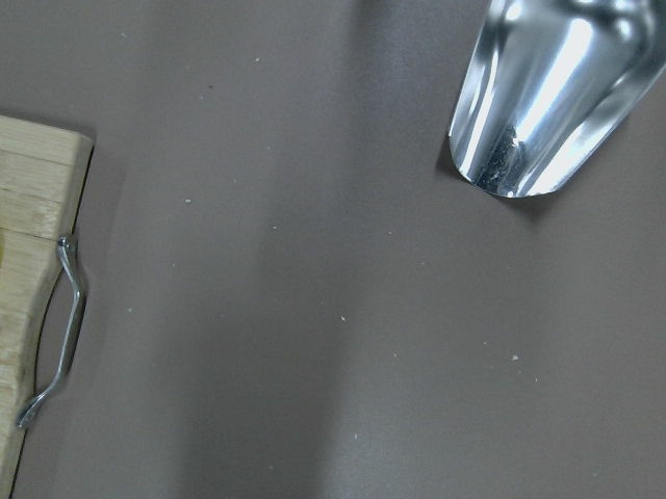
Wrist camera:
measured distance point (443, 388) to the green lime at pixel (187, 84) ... no green lime in this image
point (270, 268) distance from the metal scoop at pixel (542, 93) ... 18.6 centimeters
